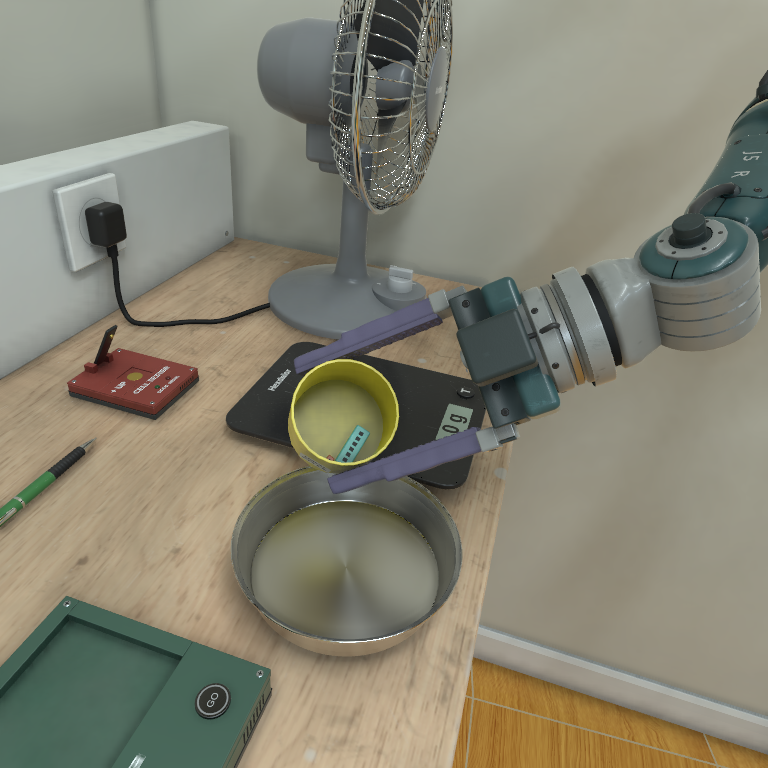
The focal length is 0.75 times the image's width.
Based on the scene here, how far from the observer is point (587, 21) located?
0.68 meters

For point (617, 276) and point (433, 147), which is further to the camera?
point (433, 147)

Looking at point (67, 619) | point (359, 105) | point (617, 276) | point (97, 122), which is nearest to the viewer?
point (617, 276)

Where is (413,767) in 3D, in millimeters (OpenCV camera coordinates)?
(16, 203, 308)

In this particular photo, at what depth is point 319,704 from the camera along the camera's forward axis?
1.085ft

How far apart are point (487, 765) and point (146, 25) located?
1.39 meters

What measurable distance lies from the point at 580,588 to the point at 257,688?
3.194 feet

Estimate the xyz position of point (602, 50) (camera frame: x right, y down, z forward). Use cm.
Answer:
(26.0, -39.7, 69.2)

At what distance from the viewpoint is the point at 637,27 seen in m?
0.67

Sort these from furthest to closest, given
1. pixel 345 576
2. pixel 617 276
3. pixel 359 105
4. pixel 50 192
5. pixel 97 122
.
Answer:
pixel 97 122 > pixel 50 192 > pixel 359 105 > pixel 345 576 > pixel 617 276

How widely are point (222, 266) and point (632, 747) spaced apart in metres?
1.22

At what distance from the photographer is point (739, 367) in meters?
0.83

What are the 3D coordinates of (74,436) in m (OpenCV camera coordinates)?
(-0.267, 0.045, 0.502)

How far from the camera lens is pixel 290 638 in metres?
0.34

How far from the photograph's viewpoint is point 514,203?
810 millimetres

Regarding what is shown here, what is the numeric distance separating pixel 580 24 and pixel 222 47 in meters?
0.48

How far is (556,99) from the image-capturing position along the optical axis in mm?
732

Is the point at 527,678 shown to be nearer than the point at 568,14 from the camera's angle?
No

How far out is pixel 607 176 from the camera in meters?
0.76

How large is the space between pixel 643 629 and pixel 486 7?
1.10 metres

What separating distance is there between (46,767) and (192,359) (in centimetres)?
40.8

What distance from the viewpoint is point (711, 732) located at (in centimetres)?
121.3

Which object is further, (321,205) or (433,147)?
(321,205)
